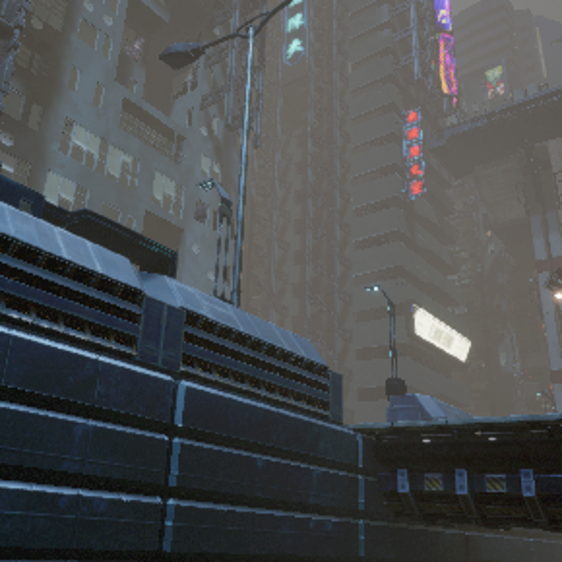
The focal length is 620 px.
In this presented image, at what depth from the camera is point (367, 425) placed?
583 inches

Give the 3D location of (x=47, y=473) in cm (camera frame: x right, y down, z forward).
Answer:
(-315, 257, 805)

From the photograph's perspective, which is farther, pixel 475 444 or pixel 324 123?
pixel 324 123

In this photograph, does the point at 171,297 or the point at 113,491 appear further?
the point at 171,297

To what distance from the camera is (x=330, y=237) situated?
52586 mm

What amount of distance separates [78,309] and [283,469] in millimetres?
5367

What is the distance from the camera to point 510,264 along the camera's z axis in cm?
7346

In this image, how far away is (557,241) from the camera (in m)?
52.3

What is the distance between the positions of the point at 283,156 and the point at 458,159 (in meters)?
15.2

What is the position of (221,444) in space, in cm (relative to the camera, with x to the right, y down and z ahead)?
(-112, 294, 1121)

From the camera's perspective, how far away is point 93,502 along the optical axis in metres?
8.51

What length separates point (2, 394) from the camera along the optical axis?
25.6 ft

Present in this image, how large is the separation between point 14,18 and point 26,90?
3.48 m

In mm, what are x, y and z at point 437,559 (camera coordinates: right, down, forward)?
(3940, 7201, 16818)

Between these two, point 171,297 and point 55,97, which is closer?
point 171,297

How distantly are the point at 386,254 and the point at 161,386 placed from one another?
40271 millimetres

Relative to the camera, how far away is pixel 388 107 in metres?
54.1

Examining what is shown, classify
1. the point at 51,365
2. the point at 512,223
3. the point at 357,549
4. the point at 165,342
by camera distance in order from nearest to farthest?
the point at 51,365 → the point at 165,342 → the point at 357,549 → the point at 512,223

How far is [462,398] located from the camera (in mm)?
52589

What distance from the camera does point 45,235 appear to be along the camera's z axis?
9464 mm

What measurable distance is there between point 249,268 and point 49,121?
2870 centimetres

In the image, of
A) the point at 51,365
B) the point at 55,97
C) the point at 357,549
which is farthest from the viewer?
the point at 55,97

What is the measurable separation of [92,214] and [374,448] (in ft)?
28.1
